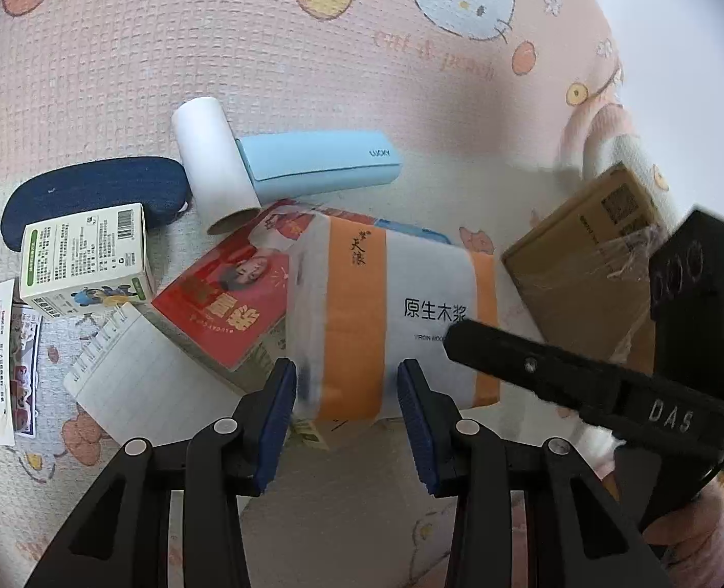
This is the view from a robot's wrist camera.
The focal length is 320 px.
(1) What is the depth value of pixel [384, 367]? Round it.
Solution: Roughly 12 cm from the viewpoint.
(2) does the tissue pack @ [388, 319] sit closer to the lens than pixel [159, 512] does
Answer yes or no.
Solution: no
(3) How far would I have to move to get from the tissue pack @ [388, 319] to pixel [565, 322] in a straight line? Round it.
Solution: Roughly 28 cm.
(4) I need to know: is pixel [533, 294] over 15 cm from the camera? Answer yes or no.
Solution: yes
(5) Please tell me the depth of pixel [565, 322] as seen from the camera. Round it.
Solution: Looks like 30 cm.
